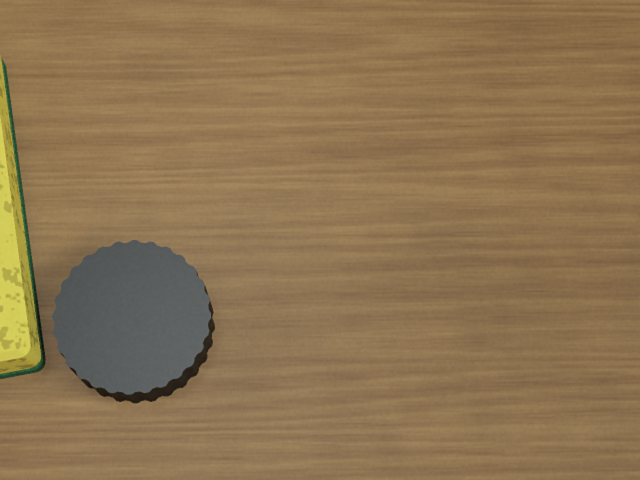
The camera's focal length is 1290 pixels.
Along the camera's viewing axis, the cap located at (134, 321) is 15.0 inches out.
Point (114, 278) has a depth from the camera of 15.1 inches.
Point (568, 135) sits 16.3 inches from the camera.
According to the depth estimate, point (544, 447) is 15.1 inches from the camera.
